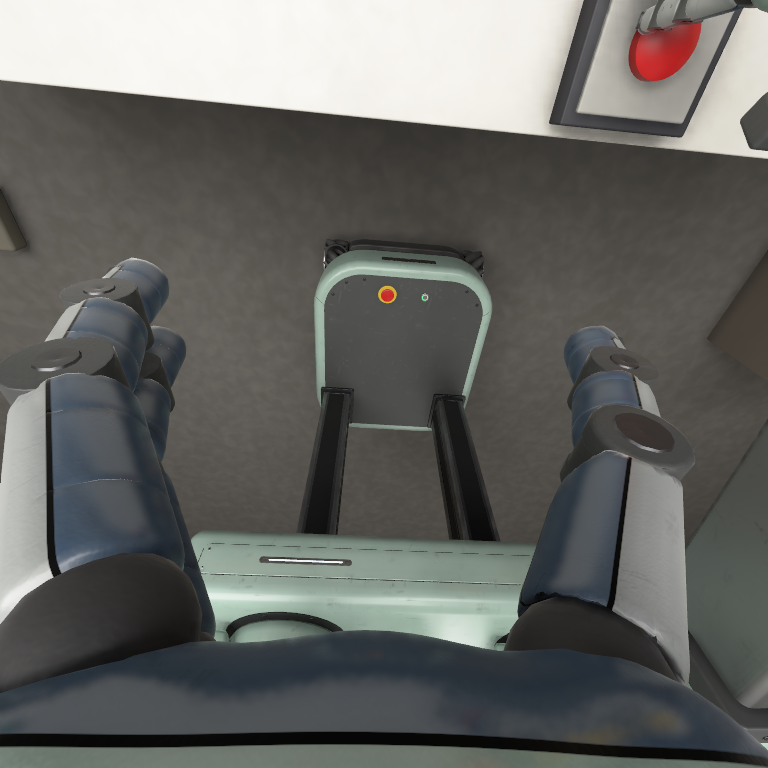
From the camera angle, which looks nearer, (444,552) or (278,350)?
(444,552)

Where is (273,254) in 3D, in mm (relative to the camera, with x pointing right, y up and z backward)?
(-344, 403, -1151)

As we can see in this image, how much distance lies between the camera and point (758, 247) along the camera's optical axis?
114.6cm

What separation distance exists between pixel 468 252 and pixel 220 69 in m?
0.86

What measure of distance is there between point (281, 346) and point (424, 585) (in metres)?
1.08

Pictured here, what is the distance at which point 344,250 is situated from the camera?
1.03 metres

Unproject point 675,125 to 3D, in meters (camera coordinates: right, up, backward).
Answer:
(0.270, 0.239, -0.342)

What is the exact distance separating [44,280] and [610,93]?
1.57 m

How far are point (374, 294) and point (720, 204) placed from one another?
1.05 m

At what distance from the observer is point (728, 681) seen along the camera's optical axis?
204mm

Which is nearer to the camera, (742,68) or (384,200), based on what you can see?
(742,68)

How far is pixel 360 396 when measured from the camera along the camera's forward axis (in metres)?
1.16

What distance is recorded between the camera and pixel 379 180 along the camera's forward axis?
3.382 ft

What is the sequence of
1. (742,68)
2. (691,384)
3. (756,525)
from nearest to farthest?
(756,525) → (742,68) → (691,384)

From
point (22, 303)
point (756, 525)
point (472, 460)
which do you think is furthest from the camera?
point (22, 303)

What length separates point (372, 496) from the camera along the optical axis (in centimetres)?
187.9

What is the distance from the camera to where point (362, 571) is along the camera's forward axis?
434 millimetres

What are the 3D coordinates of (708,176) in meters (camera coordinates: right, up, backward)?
(0.904, 0.578, -1.029)

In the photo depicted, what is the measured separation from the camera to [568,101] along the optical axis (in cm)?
33.1

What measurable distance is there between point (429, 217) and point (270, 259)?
506 mm

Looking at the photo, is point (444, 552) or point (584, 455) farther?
point (444, 552)

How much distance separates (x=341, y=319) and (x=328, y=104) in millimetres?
653

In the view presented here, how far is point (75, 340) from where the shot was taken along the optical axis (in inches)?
2.84
